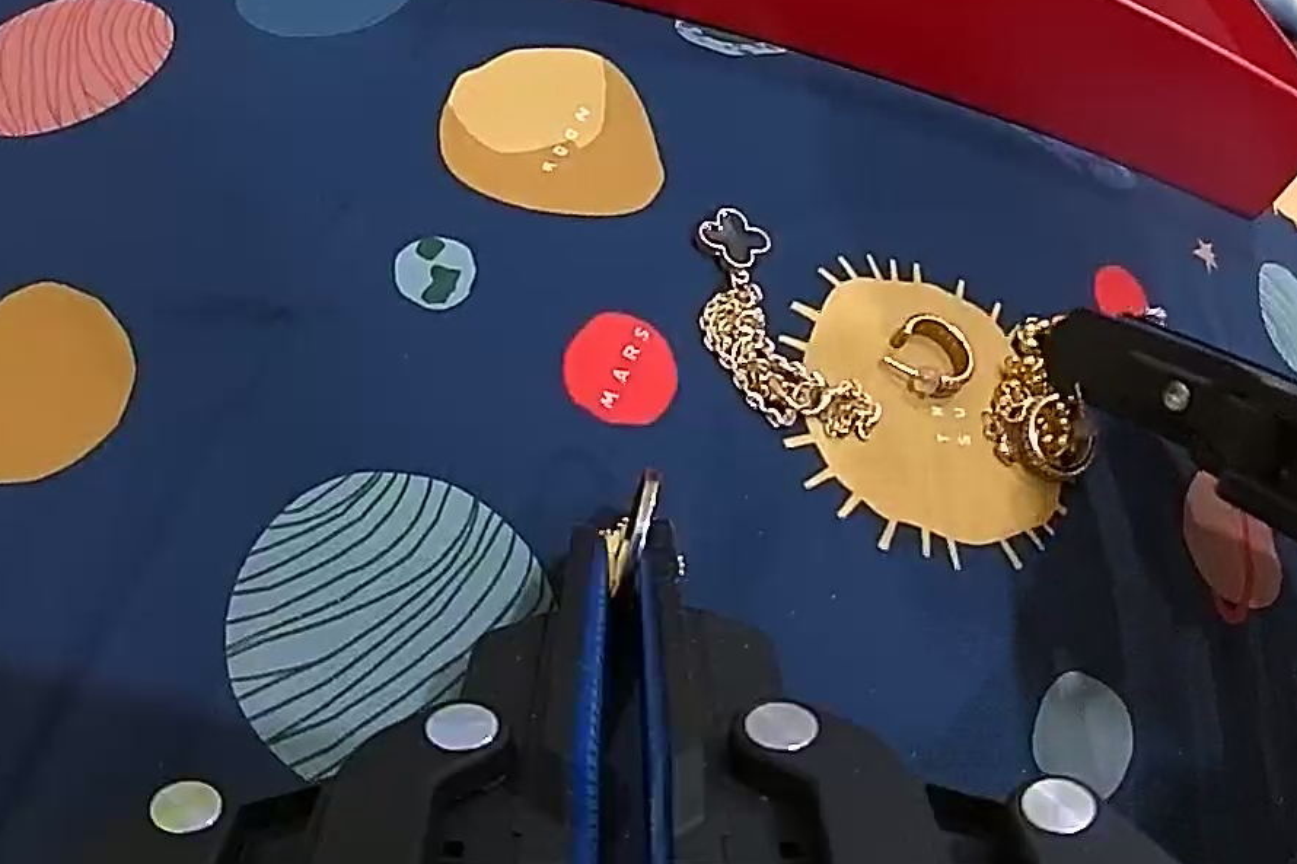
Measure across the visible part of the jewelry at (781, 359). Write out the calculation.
True size ≈ 4.7 cm
Edges: (698, 230), (832, 437)
Size in pixels = √((832 - 698)² + (437 - 230)²) = 247 px
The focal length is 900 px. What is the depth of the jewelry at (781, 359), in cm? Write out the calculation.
Distance from the camera = focal length × true size / size in pixels = 900 × 4.7 / 247 = 17.1 cm
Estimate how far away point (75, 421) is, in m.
0.12
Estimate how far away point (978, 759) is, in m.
0.12
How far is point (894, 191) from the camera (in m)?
0.20
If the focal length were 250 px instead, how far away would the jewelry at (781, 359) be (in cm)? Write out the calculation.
Distance from the camera = focal length × true size / size in pixels = 250 × 4.7 / 247 = 4.8 cm
